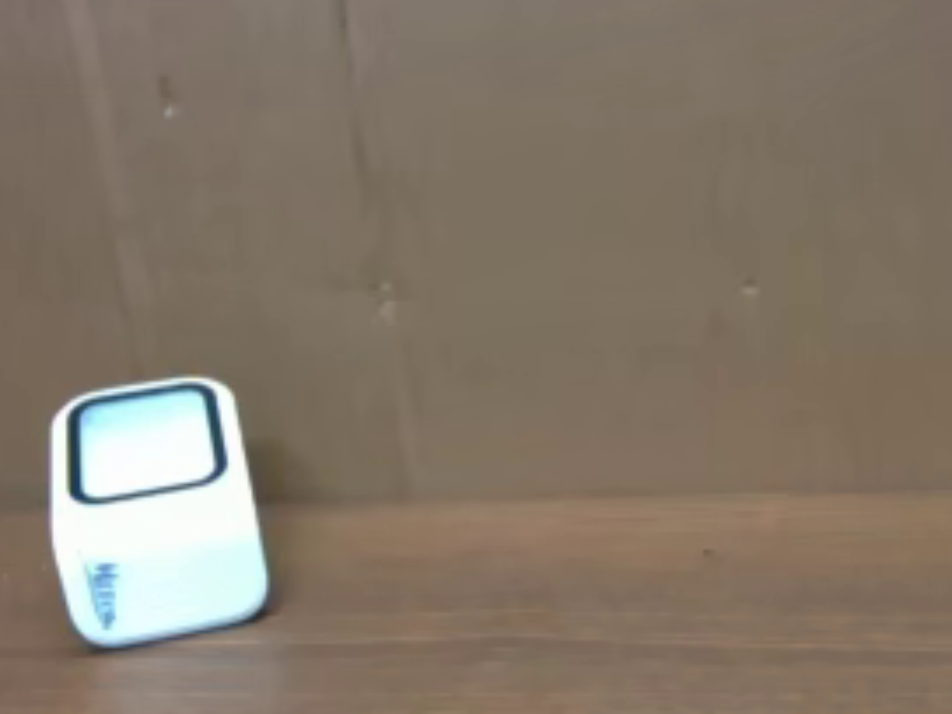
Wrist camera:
the scanner at (155,512), width
No need to be exact. Answer: That'd be about 4 inches.
how far away is the scanner at (155,512) from the camera in this shot
No need to be exact. Answer: Looks like 20 inches.
